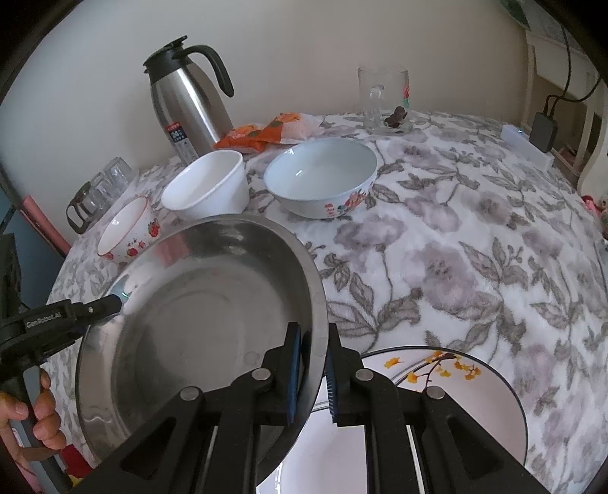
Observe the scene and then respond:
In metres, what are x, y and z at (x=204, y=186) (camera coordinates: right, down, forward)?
(-0.150, -0.118, 0.300)

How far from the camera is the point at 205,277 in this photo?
0.639 feet

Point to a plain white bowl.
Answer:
[207,186]

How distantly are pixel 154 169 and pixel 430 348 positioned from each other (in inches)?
28.66

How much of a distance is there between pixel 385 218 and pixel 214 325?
188 mm

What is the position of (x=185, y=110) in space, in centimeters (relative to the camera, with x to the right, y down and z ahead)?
(-21.2, -27.3, 29.3)

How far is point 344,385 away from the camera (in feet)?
0.249

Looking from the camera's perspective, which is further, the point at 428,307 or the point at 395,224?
the point at 395,224

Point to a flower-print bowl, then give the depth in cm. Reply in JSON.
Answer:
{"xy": [323, 175], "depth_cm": 24.6}

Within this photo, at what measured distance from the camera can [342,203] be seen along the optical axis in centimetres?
19.3

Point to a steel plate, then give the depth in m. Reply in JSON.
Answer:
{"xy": [198, 304], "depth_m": 0.182}

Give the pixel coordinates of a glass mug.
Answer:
[384,99]

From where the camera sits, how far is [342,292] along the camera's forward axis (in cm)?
19.1

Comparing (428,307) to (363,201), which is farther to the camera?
(363,201)

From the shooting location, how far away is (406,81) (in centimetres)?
24.7

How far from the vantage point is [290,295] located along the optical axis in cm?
15.3

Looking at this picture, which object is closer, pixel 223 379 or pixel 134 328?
pixel 223 379

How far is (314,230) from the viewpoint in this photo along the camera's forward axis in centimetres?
23.8

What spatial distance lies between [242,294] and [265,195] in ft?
0.540

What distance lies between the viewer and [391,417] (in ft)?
0.184

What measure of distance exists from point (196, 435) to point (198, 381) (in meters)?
0.105

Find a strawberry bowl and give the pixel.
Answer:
(127, 232)

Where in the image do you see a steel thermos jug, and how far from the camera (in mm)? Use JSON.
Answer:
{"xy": [186, 99], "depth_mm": 282}
